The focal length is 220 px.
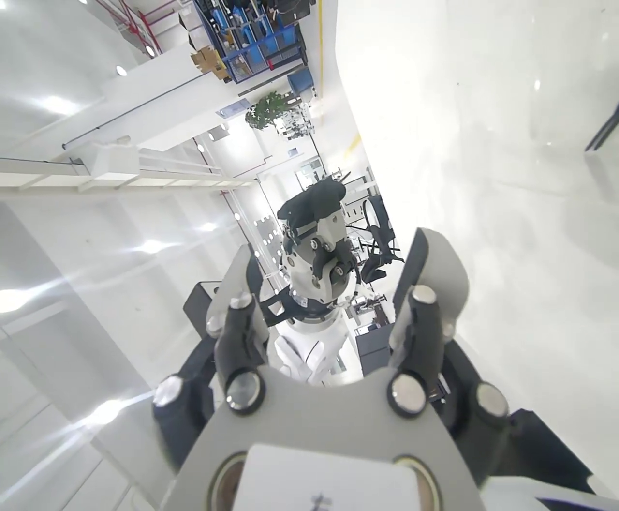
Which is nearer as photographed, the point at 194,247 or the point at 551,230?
the point at 551,230

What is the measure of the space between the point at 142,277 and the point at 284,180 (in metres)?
4.378

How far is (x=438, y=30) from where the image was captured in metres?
0.169

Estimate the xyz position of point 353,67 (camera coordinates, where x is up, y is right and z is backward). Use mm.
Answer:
(310, 46, -389)

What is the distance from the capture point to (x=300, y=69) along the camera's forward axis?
4.489m

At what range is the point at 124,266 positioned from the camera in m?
3.998

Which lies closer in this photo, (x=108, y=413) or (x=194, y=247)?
(x=108, y=413)

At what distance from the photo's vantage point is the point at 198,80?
165.02 inches

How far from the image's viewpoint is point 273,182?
694.2 cm

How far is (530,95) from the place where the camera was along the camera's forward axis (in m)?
0.121

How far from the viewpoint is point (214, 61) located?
391.3 cm

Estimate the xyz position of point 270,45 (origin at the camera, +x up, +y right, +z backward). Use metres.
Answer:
(3.520, -1.057, -3.928)

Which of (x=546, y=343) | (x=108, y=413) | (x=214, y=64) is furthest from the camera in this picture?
(x=214, y=64)

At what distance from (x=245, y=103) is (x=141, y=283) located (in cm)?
424.8

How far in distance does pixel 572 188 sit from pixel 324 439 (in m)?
0.169

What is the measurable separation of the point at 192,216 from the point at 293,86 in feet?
13.136

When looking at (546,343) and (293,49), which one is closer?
(546,343)

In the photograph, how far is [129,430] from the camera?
3350mm

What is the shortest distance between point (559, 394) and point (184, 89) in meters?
5.884

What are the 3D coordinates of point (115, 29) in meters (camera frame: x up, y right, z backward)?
(4.548, -4.608, -4.629)

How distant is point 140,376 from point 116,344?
66.8 cm

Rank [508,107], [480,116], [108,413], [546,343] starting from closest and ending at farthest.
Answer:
[508,107] < [480,116] < [546,343] < [108,413]

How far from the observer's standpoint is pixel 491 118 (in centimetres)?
15.3
